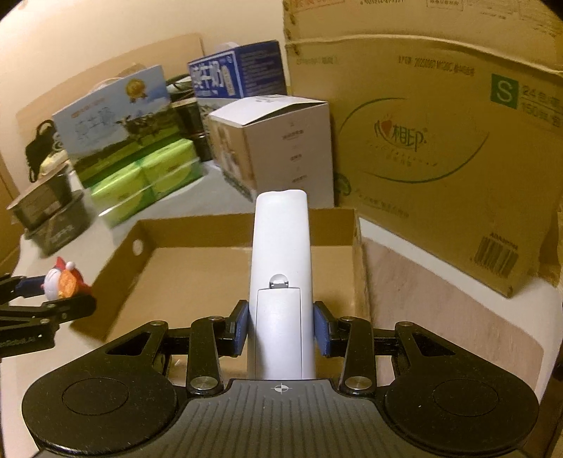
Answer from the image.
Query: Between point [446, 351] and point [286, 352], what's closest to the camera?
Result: Point [446, 351] is the nearer one.
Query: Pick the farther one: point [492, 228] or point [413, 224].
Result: Probably point [413, 224].
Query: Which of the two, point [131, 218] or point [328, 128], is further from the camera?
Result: That would be point [131, 218].
